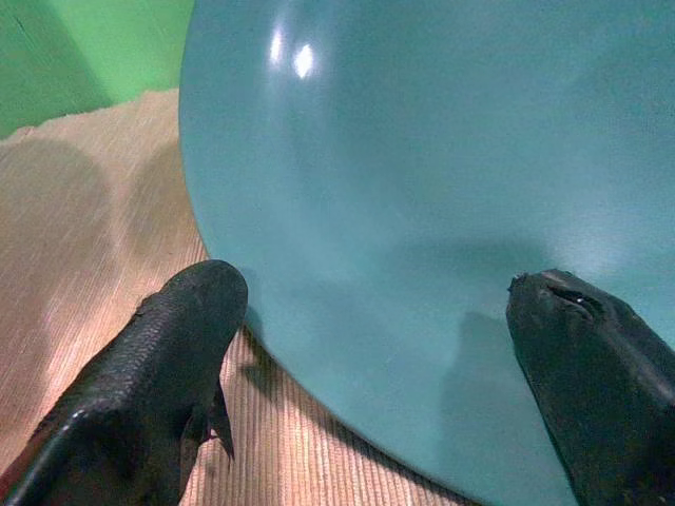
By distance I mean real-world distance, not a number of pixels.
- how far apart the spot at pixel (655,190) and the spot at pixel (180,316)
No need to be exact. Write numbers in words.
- One hundred sixteen millimetres.
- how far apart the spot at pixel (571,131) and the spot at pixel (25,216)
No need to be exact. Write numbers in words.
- Two hundred eighteen millimetres.
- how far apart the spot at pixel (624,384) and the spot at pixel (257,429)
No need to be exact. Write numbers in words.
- Eighty millimetres.
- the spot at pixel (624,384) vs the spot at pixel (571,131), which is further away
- The spot at pixel (571,131).
